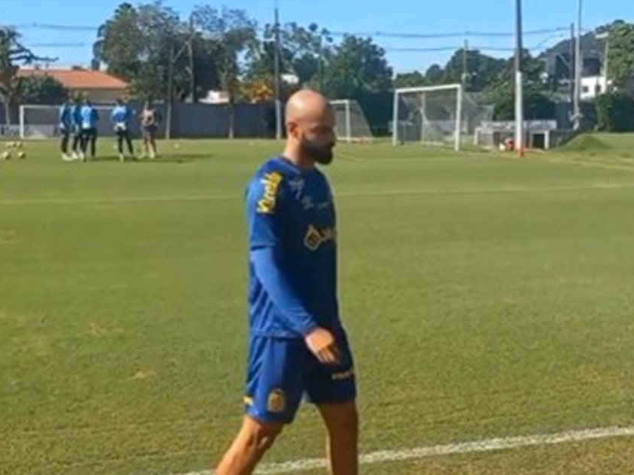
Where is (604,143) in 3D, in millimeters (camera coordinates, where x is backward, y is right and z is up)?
(-42289, 11293, 3716)

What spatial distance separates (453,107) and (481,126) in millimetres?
1433

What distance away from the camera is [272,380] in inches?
162

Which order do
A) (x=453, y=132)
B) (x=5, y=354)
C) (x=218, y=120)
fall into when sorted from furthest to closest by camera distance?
(x=218, y=120)
(x=453, y=132)
(x=5, y=354)

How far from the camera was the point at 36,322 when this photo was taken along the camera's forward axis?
834 cm

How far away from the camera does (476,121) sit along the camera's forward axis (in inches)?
1797

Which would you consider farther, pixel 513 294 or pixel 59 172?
pixel 59 172

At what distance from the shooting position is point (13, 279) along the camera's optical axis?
1031 centimetres

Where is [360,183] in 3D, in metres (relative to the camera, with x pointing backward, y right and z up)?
(-22.87, 0.93, 1.13)

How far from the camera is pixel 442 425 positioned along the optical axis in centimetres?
575

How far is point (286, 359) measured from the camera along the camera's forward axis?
4117 mm

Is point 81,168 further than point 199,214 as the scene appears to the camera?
Yes

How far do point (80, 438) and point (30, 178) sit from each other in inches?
762

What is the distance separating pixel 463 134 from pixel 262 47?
36879 millimetres

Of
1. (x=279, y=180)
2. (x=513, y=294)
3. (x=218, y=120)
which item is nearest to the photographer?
(x=279, y=180)

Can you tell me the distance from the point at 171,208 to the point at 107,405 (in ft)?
36.3

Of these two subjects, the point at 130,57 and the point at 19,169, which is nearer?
the point at 19,169

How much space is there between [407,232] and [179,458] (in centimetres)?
896

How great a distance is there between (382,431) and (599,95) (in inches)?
2898

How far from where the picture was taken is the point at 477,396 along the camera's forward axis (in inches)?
246

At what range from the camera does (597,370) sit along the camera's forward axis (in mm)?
6795

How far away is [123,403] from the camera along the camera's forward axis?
6165 millimetres

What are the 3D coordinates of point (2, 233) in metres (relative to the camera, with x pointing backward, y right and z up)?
(-13.87, -3.99, 0.05)
